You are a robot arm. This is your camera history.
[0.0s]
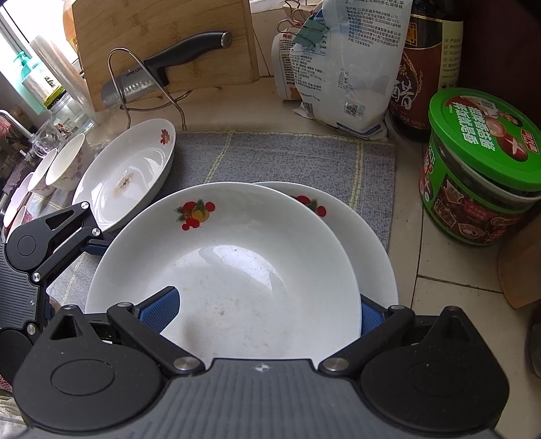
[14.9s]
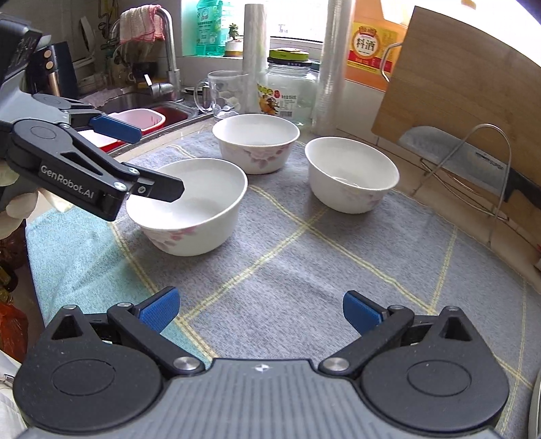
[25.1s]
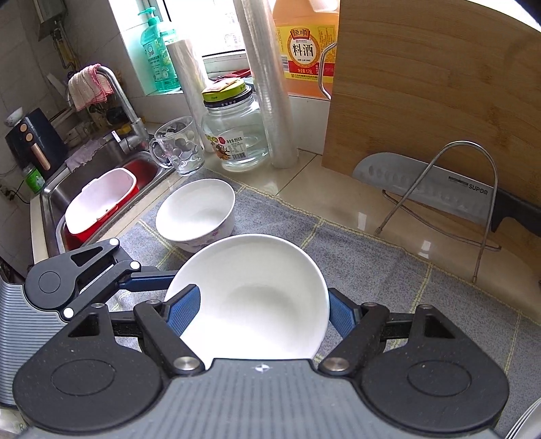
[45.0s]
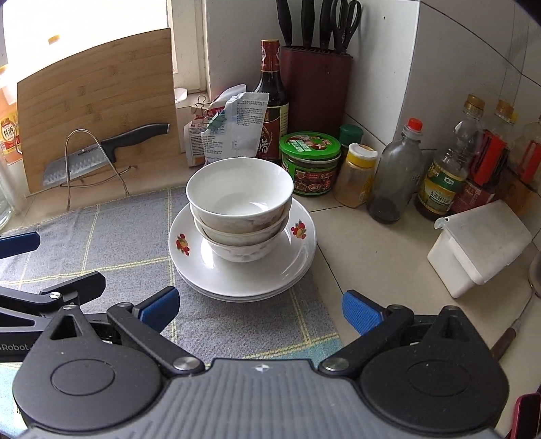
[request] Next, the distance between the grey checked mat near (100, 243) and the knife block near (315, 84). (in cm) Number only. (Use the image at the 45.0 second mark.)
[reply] 44.4
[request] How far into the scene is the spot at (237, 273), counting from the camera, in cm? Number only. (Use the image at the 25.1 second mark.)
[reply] 16.3
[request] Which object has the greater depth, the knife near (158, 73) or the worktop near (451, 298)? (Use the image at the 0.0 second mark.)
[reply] knife
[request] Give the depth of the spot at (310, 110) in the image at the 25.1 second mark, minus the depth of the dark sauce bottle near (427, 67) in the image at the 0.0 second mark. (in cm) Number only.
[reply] 24.3
